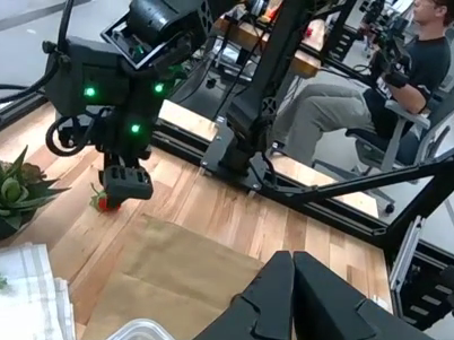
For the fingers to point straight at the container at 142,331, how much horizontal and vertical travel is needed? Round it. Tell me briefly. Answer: 14 centimeters to the left and 19 centimeters down, roughly.
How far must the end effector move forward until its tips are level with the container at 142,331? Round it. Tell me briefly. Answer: 21 centimeters from the fingertips.
